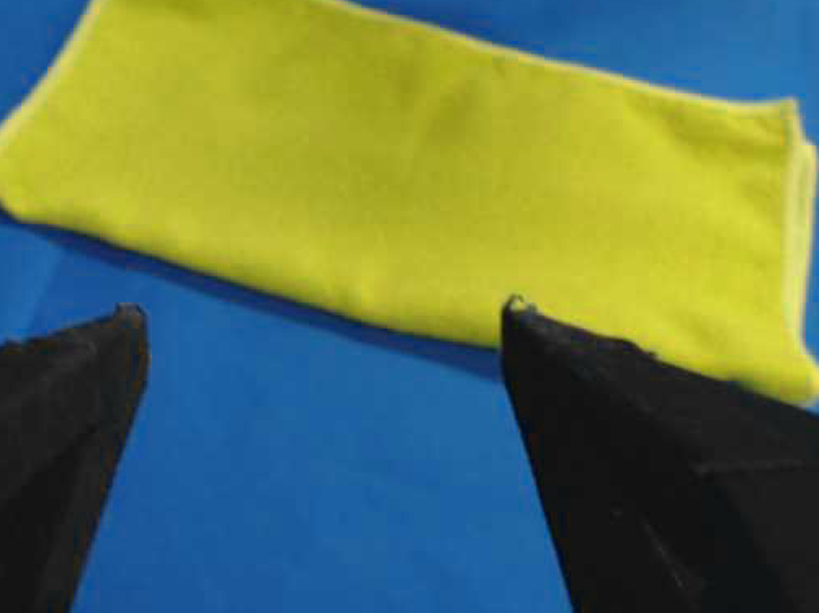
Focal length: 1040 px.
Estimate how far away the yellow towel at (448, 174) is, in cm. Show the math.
Actual size ≈ 29.2 cm
Edge pixels: (50, 67), (806, 272)
Size in pixels = sqrt((806 - 50)^2 + (272 - 67)^2) = 783 px
Depth = focal length * actual size / size in pixels = 1040 * 29.2 / 783 = 38.8 cm
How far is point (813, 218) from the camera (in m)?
0.38
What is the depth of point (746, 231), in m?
0.37
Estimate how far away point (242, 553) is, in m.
0.31
